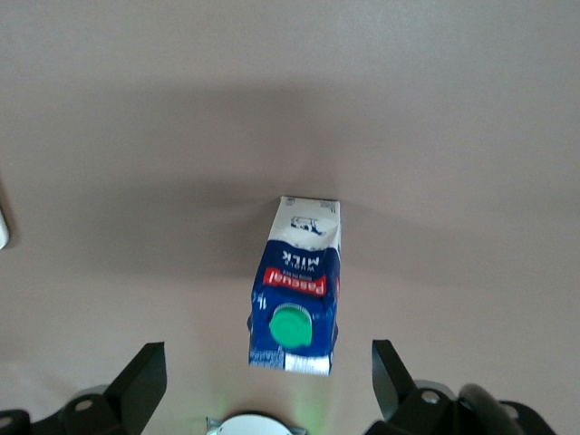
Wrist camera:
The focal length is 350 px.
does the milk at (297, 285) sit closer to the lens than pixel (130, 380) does No
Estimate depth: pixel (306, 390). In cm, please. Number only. 59.9
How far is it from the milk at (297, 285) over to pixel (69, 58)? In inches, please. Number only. 14.7
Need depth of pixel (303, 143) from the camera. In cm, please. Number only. 41.9
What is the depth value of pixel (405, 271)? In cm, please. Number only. 47.9
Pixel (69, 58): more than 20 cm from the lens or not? Yes
